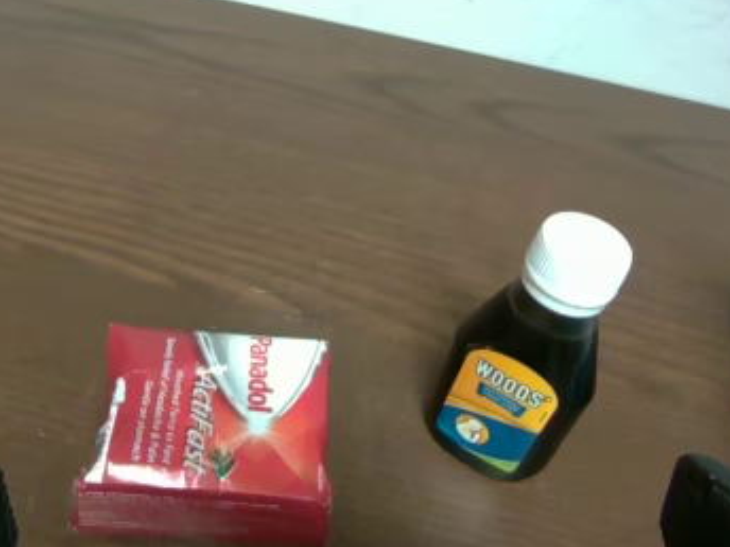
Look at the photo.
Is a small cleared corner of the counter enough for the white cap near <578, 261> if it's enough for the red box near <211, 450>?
yes
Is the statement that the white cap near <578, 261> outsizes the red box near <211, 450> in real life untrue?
yes
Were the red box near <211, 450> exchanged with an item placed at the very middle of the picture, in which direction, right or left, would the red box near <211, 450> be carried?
right
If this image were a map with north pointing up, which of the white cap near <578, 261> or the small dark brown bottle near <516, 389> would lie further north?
the white cap
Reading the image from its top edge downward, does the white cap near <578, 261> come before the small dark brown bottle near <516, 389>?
yes
